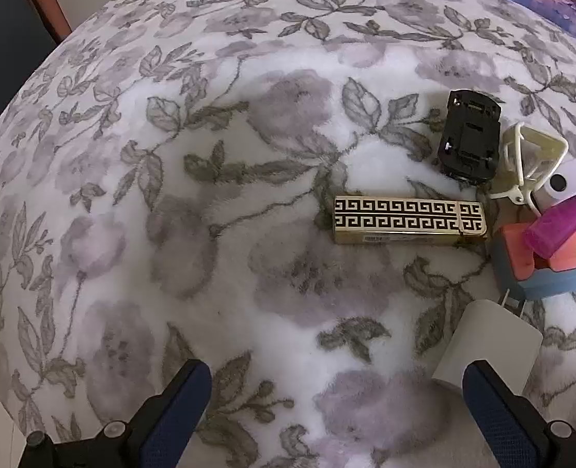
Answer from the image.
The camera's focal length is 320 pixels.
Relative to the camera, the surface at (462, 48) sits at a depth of eight inches.
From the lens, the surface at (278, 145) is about seven inches away.
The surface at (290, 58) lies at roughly nine inches from the camera.
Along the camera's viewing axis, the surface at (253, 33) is ten inches out.
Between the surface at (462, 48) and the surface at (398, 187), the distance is seven inches.
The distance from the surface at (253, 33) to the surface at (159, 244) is eight inches.
